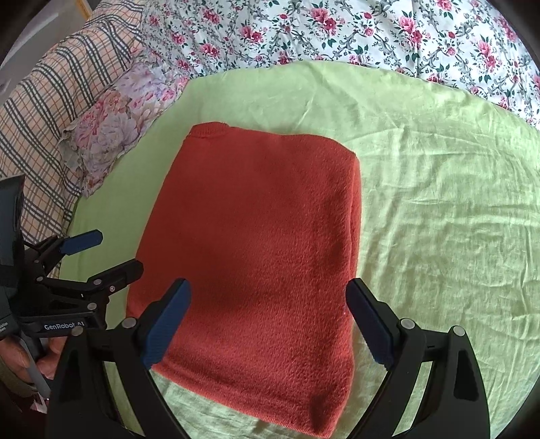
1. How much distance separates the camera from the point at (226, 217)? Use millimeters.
195 millimeters
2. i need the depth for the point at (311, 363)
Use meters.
0.12 meters
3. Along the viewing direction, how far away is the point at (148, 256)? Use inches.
8 inches
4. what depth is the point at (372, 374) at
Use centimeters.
12 centimeters
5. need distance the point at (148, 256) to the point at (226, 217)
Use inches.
4 inches
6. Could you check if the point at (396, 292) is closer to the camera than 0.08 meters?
No
